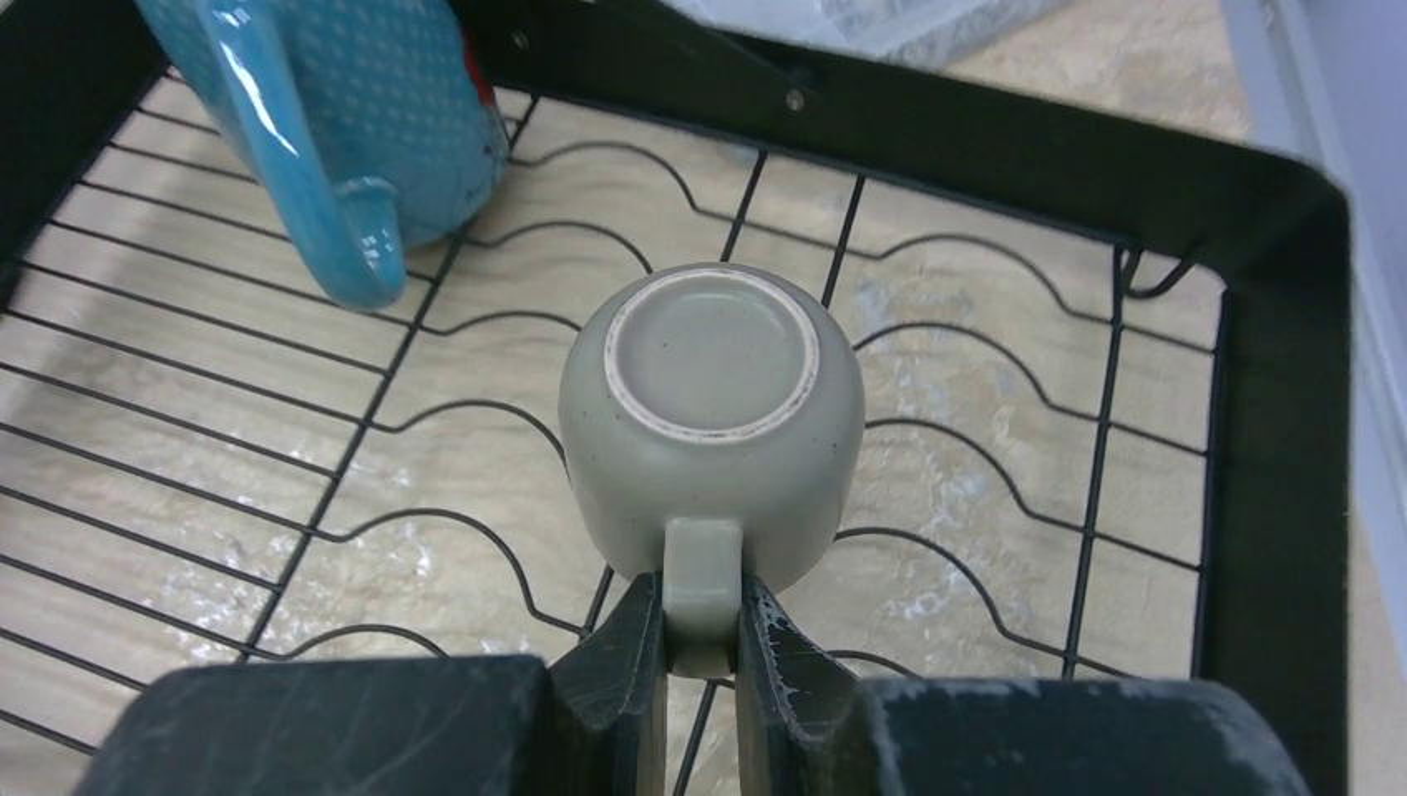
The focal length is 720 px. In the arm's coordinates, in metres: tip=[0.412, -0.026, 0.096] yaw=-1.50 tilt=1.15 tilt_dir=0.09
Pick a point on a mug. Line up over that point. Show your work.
Mug: at (710, 398)
Where the gripper would land: (704, 584)
Error right in the image ≈ 0.003 m
Error up in the image ≈ 0.027 m
Image right, in the arm's axes = (cos(yaw), sin(yaw)) = (cos(-1.50), sin(-1.50)) = (0.071, -0.997)
Image up, in the arm's axes = (-sin(yaw), cos(yaw)) = (0.997, 0.071)
Move = error right · image right + error up · image up = 0.003 · (0.071, -0.997) + 0.027 · (0.997, 0.071) = (0.027, -0.001) m
Target = tip + move = (0.412, -0.026) + (0.027, -0.001) = (0.439, -0.027) m
Length of the move = √(0.027² + (-0.001)²) = 0.027 m
Lined up already (within 0.02 m)? 0.027 ≥ 0.02, so no
